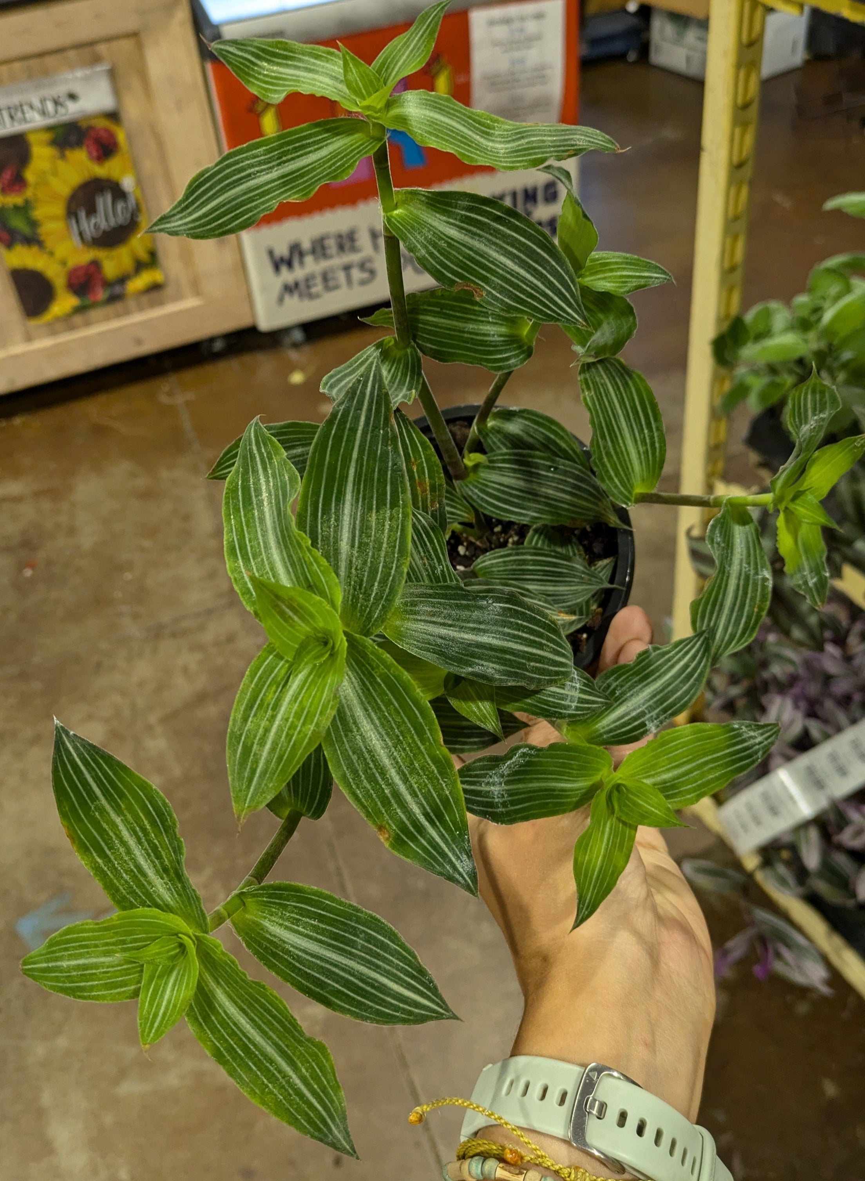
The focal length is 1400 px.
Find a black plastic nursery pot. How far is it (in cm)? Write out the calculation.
Pixel: (596, 548)
Edge pixels: (463, 407), (619, 609)
Size in the image = √((619 − 463)² + (609 − 407)²) = 255 px
Actual size ≈ 10.3 cm
Distance = focal length × actual size ÷ size in the image = 1400 × 10.3 ÷ 255 = 56.5 cm
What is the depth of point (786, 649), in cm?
77.9
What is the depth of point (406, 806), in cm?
39.8
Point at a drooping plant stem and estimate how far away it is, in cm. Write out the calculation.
Pixel: (403, 312)
Edge pixels: (375, 151), (453, 477)
Size in the image = √((453 − 375)² + (477 − 151)²) = 335 px
Actual size ≈ 11.3 cm
Distance = focal length × actual size ÷ size in the image = 1400 × 11.3 ÷ 335 = 47.2 cm
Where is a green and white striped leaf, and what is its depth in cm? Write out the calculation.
Pixel: (359, 502)
Edge pixels: (364, 374), (364, 634)
Size in the image = 634 − 374 = 260 px
Actual size ≈ 7.6 cm
Distance = focal length × actual size ÷ size in the image = 1400 × 7.6 ÷ 260 = 40.9 cm
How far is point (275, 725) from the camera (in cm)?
39.4
